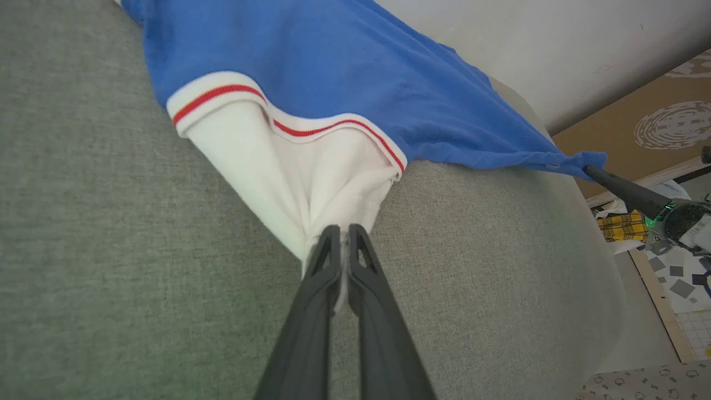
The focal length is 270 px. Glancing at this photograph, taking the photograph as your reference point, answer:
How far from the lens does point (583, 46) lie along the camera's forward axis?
0.666 metres

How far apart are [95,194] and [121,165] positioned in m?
0.016

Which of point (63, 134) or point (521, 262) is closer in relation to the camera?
point (63, 134)

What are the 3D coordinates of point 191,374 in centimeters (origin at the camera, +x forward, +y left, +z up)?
(10.4, 6.3, -7.0)

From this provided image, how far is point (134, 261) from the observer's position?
0.105m

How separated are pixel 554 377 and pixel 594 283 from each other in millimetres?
179

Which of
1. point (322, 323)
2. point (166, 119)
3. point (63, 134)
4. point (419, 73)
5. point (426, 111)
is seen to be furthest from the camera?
point (419, 73)

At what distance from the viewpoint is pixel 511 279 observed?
23.9cm

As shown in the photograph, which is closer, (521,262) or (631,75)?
(521,262)

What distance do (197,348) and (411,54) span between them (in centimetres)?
29.2

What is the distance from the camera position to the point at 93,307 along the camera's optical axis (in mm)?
94

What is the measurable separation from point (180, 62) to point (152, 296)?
106 millimetres

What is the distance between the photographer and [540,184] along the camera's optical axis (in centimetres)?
34.5

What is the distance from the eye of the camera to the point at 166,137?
0.130 meters

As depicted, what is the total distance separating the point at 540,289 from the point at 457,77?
9.26 inches

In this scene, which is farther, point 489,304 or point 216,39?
point 489,304

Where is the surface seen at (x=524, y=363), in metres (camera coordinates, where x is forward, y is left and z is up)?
(0.220, -0.141, -0.141)

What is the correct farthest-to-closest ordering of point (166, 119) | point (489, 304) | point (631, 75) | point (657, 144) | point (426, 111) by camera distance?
1. point (631, 75)
2. point (657, 144)
3. point (426, 111)
4. point (489, 304)
5. point (166, 119)

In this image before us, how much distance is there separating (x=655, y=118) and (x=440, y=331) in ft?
2.885

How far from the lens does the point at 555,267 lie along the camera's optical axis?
295 mm

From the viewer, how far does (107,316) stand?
0.096 m

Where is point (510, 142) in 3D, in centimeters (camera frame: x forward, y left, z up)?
(31.3, -18.1, 5.8)

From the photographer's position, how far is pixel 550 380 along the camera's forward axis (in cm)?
23.6
